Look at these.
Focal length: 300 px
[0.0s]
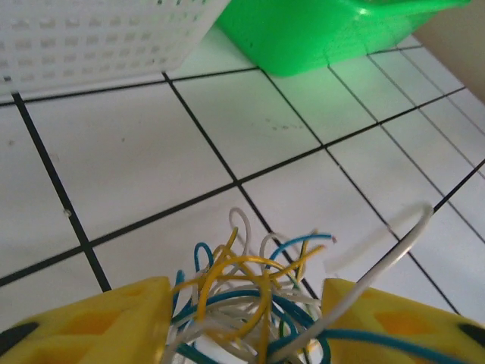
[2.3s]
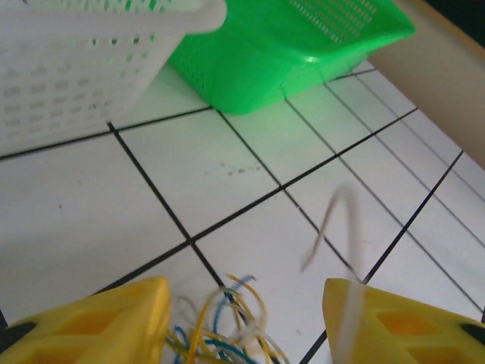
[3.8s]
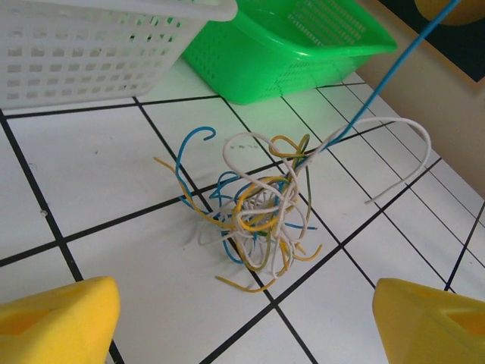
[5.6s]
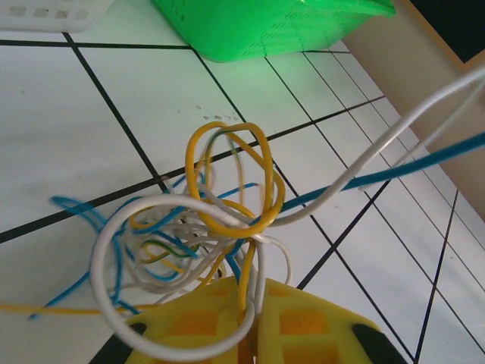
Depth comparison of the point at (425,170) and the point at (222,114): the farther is the point at (425,170).
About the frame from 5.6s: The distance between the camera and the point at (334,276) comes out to 21.3 cm.
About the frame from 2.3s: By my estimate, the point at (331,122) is 35.9 cm from the camera.
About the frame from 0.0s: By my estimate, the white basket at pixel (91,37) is 15.6 cm from the camera.
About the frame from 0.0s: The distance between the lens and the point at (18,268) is 13.4 cm.
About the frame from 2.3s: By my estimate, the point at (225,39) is 20.9 cm from the camera.
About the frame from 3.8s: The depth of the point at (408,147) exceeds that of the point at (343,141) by 9.4 cm.
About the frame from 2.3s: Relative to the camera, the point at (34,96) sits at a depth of 14.2 cm.
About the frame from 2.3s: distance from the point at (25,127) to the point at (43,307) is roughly 9.5 cm
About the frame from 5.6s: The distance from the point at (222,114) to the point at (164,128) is 5.6 cm.
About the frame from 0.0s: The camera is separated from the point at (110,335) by 6.1 cm.
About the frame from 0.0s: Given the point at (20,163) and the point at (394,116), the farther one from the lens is the point at (394,116).
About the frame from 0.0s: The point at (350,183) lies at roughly 25.1 cm from the camera.
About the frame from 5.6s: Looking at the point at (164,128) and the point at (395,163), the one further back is the point at (395,163).
